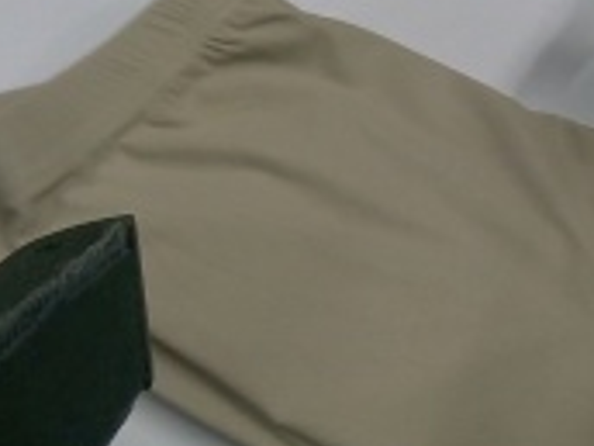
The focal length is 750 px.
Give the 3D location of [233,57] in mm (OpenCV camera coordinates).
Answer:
(-23, -63, 291)

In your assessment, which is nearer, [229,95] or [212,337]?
[212,337]

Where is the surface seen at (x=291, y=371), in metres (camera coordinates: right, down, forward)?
(-0.001, 0.041, 0.215)

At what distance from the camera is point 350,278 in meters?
0.239

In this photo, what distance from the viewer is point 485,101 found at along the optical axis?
291 millimetres

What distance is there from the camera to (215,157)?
0.271 metres

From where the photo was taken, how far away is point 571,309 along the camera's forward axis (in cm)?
23.1

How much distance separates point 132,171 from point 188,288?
53mm

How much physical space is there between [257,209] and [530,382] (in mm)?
105

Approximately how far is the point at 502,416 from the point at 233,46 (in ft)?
0.553

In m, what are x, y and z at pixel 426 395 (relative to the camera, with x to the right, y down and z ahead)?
(0.037, 0.048, 0.209)

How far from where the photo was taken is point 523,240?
0.821 feet

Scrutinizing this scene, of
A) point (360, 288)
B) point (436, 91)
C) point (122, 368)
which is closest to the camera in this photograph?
point (122, 368)

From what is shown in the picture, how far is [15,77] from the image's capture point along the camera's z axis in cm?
31.3

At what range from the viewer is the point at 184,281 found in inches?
9.35

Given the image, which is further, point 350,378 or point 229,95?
point 229,95

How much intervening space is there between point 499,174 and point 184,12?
0.132 meters

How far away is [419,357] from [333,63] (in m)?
0.130

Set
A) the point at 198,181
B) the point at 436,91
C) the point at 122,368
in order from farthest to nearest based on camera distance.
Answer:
the point at 436,91
the point at 198,181
the point at 122,368

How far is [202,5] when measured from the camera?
29.3 cm

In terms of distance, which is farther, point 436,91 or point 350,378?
point 436,91

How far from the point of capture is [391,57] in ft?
0.996

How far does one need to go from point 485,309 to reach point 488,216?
1.57 inches
